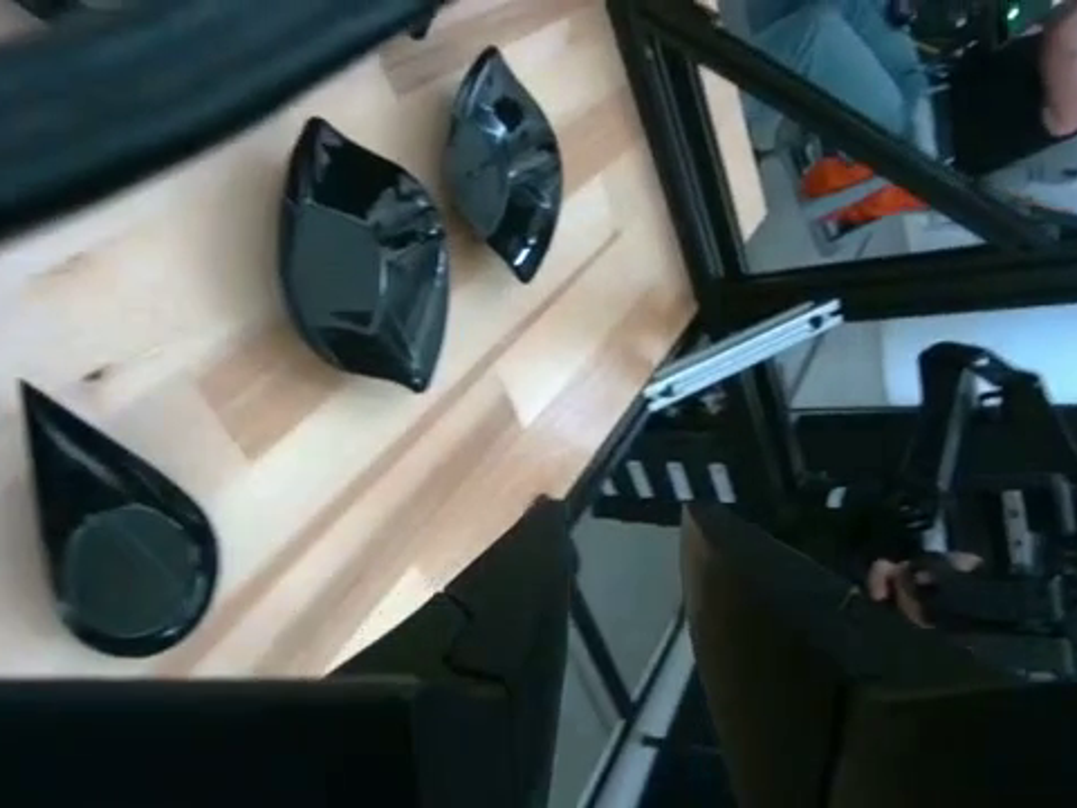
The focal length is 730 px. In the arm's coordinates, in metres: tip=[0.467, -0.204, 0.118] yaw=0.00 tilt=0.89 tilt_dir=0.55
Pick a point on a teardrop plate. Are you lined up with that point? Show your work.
Teardrop plate: pixel (108, 528)
Where the gripper would land if lowered straight down: (186, 498)
Offset right in the picture ≈ -0.023 m
Offset up in the picture ≈ -0.008 m
Picture right, in the arm's axes = (cos(yaw), sin(yaw)) = (cos(0.00), sin(0.00)) = (1.000, 0.000)
Picture up, in the arm's axes = (-sin(yaw), cos(yaw)) = (0.000, 1.000)
Move = offset right * picture right + offset up * picture up = -0.023 * (1.000, 0.000) + (-0.008) * (0.000, 1.000) = (-0.023, -0.008) m
Goal = tip + move = (0.467, -0.204) + (-0.023, -0.008) = (0.444, -0.212) m
Length of the move = sqrt((-0.023)^2 + (-0.008)^2) = 0.024 m
Lined up (within 0.02 m)? 0.024 >= 0.02, so no
